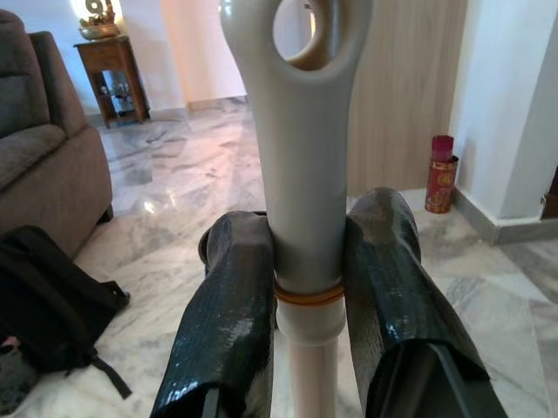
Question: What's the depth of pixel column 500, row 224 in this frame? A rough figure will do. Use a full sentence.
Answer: In camera coordinates, pixel column 500, row 224 has a depth of 1.20 metres.

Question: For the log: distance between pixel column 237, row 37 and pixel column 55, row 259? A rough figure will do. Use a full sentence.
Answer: A straight line from pixel column 237, row 37 to pixel column 55, row 259 would be 1.18 metres long.

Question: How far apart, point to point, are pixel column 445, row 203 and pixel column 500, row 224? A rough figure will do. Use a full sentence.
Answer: The estimated distance from pixel column 500, row 224 to pixel column 445, row 203 is 0.24 metres.

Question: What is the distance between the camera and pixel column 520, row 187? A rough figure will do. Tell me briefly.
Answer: Pixel column 520, row 187 sits 1.14 metres from the camera.

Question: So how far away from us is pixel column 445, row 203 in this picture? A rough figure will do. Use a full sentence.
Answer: Pixel column 445, row 203 lies at roughly 1.42 metres from the camera.

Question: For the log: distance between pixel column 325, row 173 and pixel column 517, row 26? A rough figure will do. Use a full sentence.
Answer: Taking depth into account, pixel column 325, row 173 and pixel column 517, row 26 are 1.27 metres apart.

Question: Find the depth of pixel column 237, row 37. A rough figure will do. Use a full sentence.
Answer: The range from the camera to pixel column 237, row 37 is 0.06 metres.

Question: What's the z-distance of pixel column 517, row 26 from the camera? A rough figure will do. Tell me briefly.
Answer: The depth of pixel column 517, row 26 is 1.03 metres.

